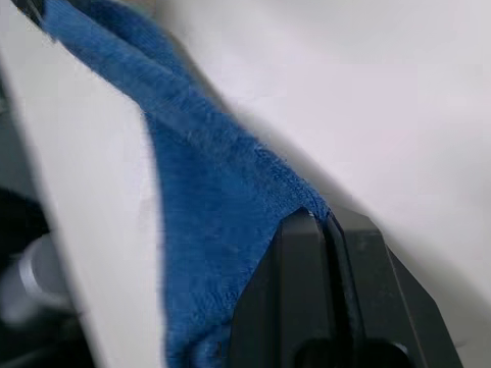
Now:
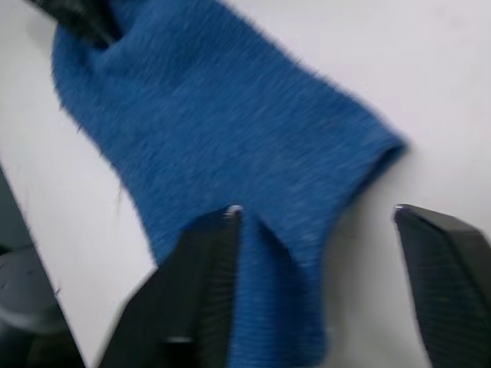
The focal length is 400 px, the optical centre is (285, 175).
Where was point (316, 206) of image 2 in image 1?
moved
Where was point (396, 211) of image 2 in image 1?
on the gripper
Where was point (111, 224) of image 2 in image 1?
[133, 255]
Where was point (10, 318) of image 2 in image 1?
[47, 297]
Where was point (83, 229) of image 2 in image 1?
[107, 256]
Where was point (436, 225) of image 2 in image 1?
on the gripper
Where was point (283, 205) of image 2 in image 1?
moved
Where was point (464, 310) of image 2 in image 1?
on the gripper
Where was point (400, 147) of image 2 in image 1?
moved
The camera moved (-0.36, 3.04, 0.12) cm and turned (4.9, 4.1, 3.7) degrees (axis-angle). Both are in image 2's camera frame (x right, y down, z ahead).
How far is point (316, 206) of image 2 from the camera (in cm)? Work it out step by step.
Match in image 1: it moved, so can't triangulate
Depth by eye ≈ 10.4 cm
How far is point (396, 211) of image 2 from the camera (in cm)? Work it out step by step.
Match in image 1: it moves with the camera, so can't triangulate
Depth by eye ≈ 9.7 cm
